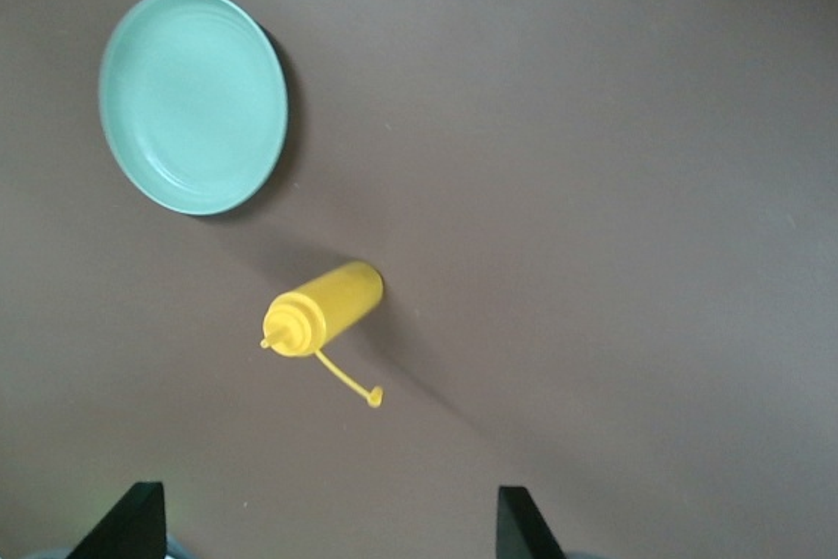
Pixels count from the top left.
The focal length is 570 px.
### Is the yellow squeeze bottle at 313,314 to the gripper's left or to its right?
left

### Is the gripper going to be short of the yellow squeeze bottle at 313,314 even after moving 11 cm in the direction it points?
yes

